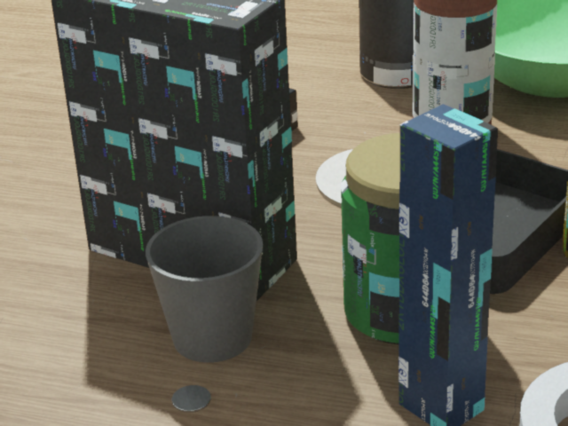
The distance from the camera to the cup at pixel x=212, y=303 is eighty-three centimetres.
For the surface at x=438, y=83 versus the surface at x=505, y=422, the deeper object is the surface at x=438, y=83.
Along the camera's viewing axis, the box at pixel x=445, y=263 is seventy-three centimetres out.
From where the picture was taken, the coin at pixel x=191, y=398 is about eighty-three centimetres away.
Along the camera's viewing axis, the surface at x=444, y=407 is seventy-nine centimetres out.
